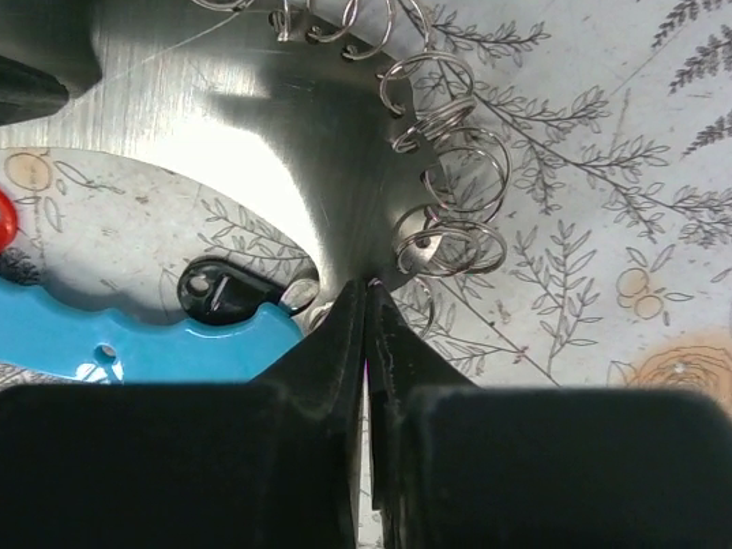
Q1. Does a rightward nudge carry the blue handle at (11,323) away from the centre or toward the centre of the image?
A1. Toward the centre

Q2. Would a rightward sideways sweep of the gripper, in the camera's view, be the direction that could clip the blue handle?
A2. No

